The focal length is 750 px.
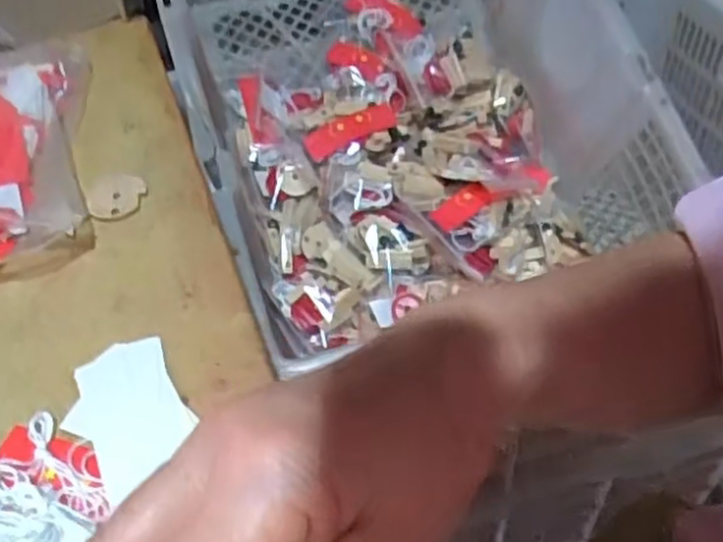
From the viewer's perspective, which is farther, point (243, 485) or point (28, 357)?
point (28, 357)

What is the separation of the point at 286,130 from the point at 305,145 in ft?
0.100

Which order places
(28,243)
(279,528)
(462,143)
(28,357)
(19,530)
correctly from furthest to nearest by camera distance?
(462,143)
(28,243)
(28,357)
(19,530)
(279,528)

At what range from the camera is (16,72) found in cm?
54.5

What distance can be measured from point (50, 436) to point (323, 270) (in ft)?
1.014

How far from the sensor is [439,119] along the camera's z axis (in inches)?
28.31

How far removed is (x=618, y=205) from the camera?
657mm

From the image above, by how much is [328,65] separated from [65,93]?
269 millimetres

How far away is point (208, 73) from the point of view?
2.330ft

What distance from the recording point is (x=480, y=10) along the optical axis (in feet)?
2.570

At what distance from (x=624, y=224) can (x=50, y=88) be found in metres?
0.480

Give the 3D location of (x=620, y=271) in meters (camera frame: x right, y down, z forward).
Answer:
(0.108, 0.000, 0.314)

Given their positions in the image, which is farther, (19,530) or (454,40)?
(454,40)

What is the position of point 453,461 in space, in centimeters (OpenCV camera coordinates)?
(2.5, 5.1, 20.1)

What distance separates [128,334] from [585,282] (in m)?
0.256

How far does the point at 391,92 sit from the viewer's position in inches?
27.91

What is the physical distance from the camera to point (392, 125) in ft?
2.278

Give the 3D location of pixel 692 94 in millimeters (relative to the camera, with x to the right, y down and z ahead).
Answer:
(379, -202, 865)

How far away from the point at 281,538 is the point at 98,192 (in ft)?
1.204

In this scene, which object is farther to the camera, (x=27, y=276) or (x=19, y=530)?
(x=27, y=276)

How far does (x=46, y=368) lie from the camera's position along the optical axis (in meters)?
0.415

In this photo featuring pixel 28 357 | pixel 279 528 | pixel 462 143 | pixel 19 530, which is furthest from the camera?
pixel 462 143

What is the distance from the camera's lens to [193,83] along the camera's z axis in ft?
1.917
